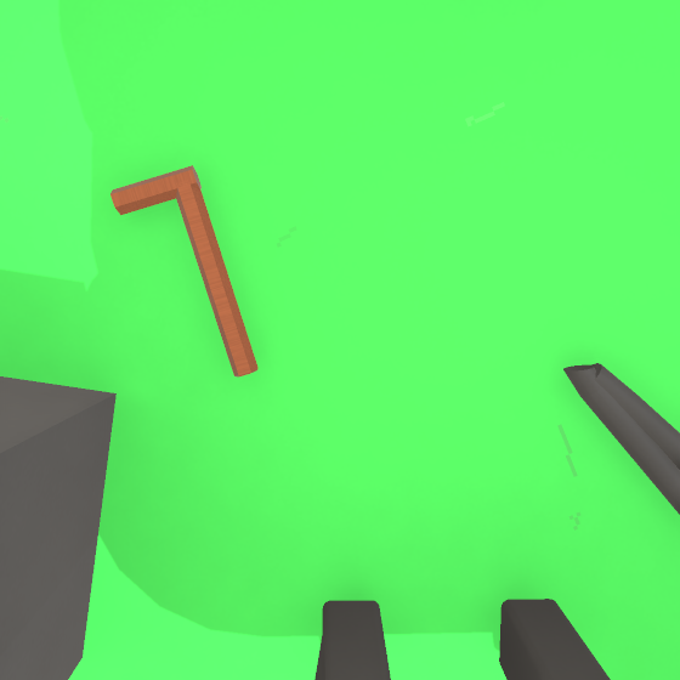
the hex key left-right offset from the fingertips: Left 3.9 cm
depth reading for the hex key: 9.2 cm
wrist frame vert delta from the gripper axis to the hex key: Up 6.5 cm
